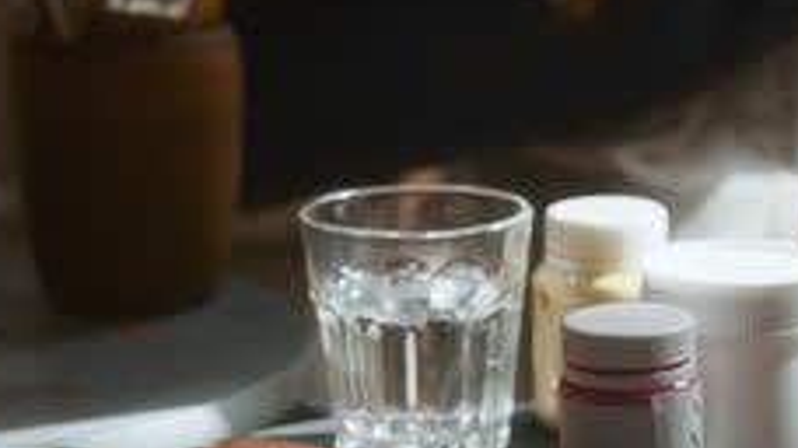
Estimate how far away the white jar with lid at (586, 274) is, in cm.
125.8
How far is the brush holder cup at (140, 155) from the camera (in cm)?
138.9
